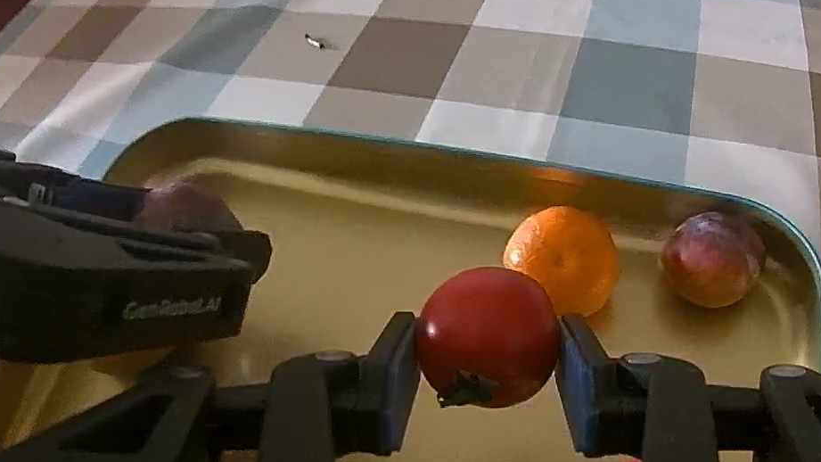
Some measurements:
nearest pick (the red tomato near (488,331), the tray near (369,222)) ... red tomato
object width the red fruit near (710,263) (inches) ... 1.4
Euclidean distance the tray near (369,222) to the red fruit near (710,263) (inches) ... 5.6
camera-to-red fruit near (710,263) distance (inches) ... 8.9
